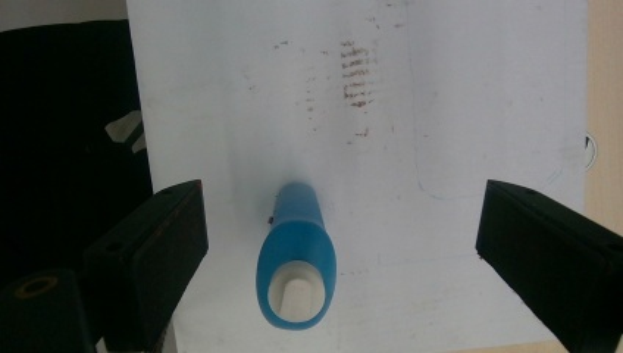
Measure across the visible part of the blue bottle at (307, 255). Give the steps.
Real size ≈ 4.8 cm
Opposite edges: (259, 255), (334, 255)
Size in the image = 334 - 259 = 75 px
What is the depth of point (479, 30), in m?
0.356
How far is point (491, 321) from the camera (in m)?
0.397
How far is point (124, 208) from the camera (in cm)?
53.0
